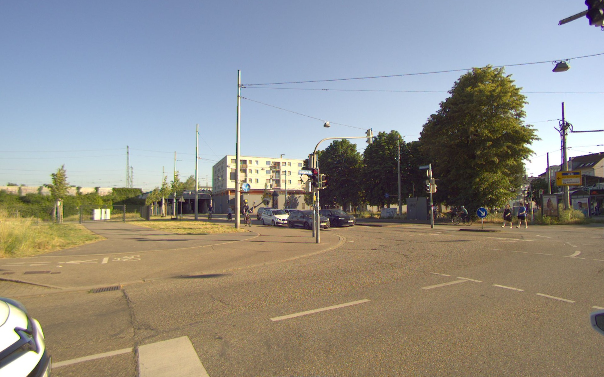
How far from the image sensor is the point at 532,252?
893 centimetres

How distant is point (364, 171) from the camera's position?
5235cm

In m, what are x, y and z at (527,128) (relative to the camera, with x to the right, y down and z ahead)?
(23.13, -6.21, 32.06)

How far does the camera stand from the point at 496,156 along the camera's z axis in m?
31.2

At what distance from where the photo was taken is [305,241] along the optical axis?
43.5 ft

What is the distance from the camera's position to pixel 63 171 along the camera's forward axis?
3091 cm

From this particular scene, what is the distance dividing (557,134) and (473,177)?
766 cm

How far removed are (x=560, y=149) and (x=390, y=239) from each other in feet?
81.9

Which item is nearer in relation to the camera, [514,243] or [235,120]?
[514,243]

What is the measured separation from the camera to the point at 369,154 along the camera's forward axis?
50225 millimetres

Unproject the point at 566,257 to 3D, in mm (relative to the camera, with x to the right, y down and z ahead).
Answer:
(6839, 1661, 8072)

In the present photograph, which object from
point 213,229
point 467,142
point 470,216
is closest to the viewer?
point 213,229

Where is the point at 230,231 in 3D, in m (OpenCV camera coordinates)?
(-4.14, 2.17, 17.28)

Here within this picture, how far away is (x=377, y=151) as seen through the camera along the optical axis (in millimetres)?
49106

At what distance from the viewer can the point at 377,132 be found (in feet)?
170

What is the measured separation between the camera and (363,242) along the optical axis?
12.7m

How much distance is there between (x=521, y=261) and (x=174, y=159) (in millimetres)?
50914

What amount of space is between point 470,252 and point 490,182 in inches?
1045

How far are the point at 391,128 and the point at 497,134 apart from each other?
20.9 metres

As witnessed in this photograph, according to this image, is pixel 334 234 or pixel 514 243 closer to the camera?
pixel 514 243

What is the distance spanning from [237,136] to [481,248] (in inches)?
635

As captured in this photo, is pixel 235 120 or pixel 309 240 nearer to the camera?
pixel 309 240

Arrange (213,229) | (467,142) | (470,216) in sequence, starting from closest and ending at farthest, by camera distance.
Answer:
(213,229), (470,216), (467,142)
